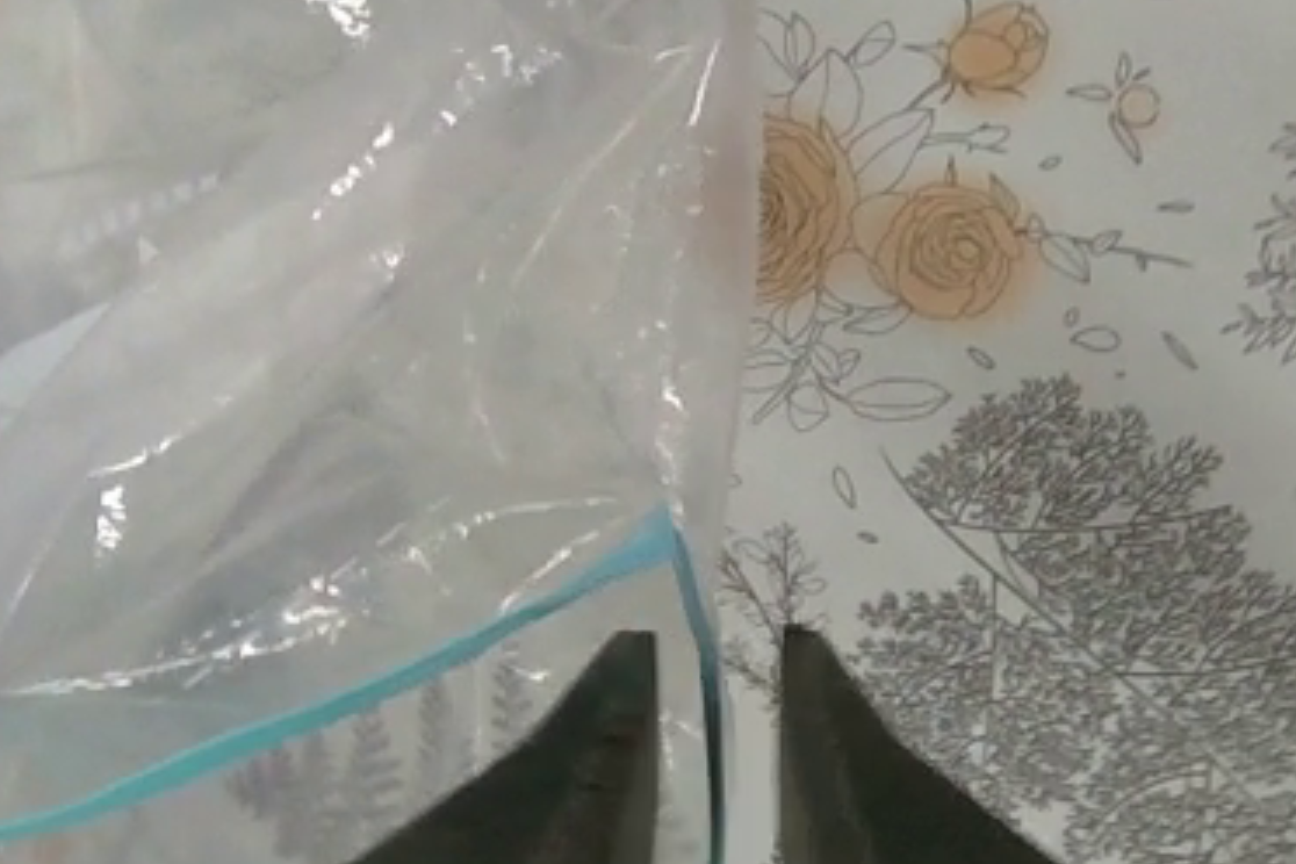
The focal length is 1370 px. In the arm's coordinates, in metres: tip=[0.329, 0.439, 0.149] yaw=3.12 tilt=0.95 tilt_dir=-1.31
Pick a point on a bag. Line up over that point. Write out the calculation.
Bag: pixel (353, 297)
Going straight down, the gripper lands at: (964, 599)
Offset right in the image ≈ -0.131 m
Offset up in the image ≈ 0.065 m
Image right, in the arm's axes = (cos(yaw), sin(yaw)) = (cos(3.12), sin(3.12)) = (-1.000, 0.022)
Image up, in the arm's axes = (-sin(yaw), cos(yaw)) = (-0.022, -1.000)
Move = offset right * image right + offset up * image up = -0.131 * (-1.000, 0.022) + 0.065 * (-0.022, -1.000) = (0.130, -0.068) m
Target = tip + move = (0.329, 0.439) + (0.130, -0.068) = (0.459, 0.371) m
Distance to move = sqrt(0.130^2 + (-0.068)^2) = 0.147 m
Lined up to begin with (within 0.02 m)? 0.147 >= 0.02, so no
